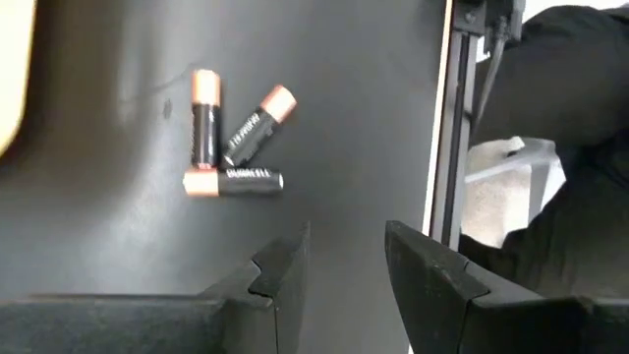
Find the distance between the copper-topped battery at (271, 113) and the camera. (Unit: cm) 17.8
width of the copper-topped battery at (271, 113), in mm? 16
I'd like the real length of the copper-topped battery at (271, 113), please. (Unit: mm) 53
